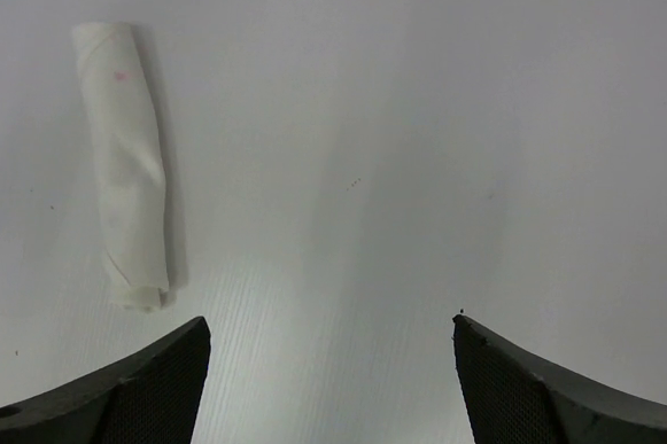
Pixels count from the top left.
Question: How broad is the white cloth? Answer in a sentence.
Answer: To grasp the white cloth, the gripper must open about 5.5 cm.

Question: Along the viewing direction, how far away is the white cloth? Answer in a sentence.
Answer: The distance between the lens and the white cloth is 36.9 cm.

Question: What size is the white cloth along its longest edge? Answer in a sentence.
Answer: Measured end to end, the white cloth is approximately 24.7 cm.

